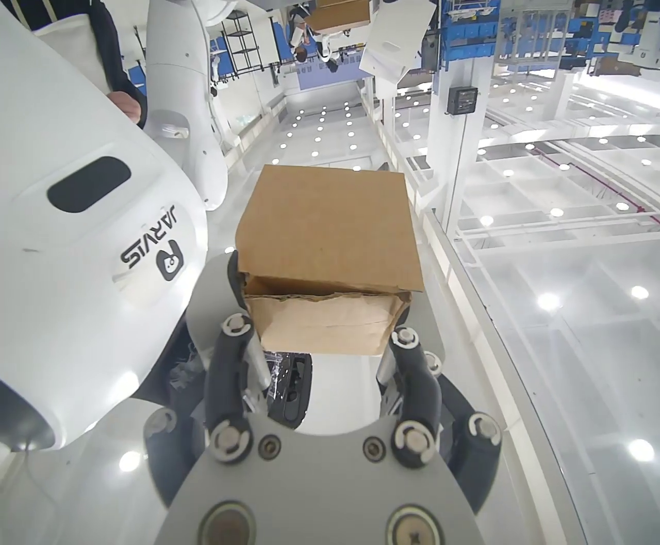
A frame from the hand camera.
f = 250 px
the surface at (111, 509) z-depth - 310 cm
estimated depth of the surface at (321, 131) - 1067 cm
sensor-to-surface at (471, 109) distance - 636 cm
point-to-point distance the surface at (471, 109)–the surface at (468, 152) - 139 cm
